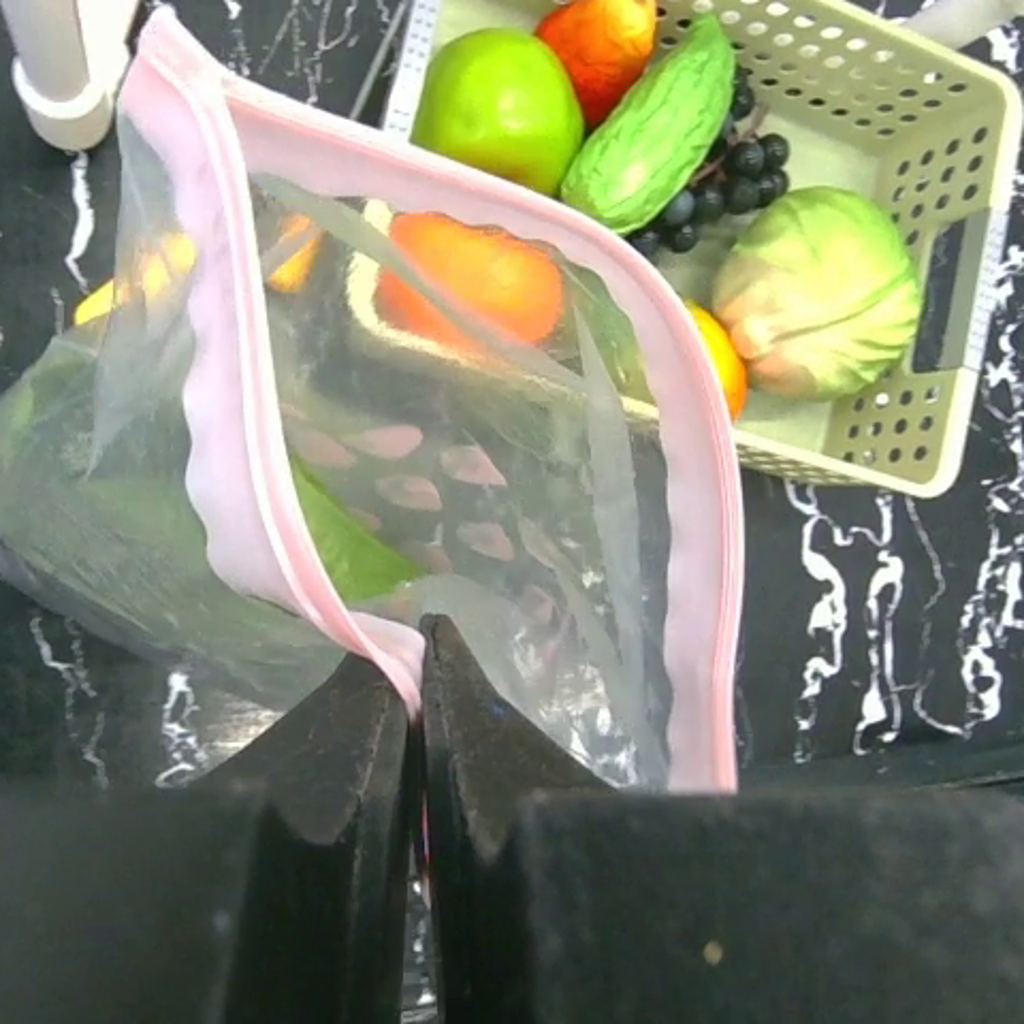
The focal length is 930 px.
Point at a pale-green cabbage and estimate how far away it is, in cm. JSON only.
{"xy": [818, 291], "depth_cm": 41.0}
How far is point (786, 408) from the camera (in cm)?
49.4
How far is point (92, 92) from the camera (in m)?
0.366
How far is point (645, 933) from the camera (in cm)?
3.0
